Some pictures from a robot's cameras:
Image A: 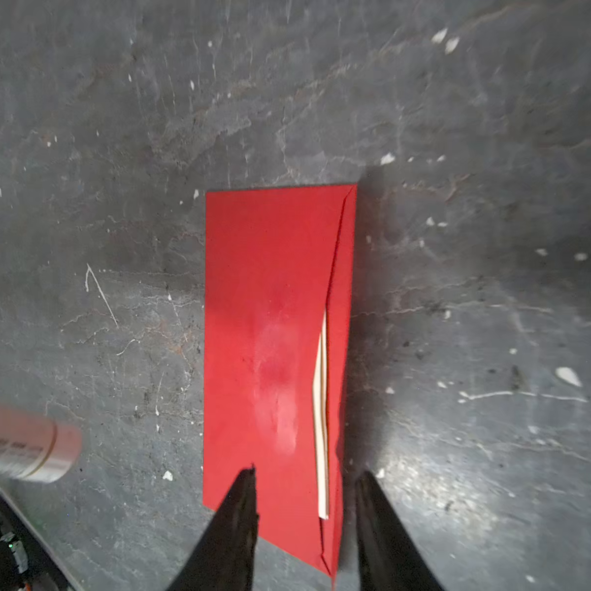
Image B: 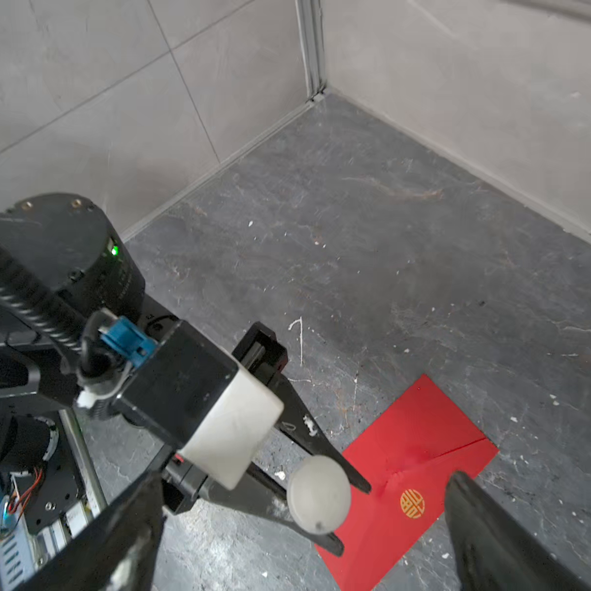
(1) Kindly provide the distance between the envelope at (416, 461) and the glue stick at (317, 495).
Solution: 297mm
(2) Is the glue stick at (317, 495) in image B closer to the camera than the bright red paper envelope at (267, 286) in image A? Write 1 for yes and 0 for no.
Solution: 1
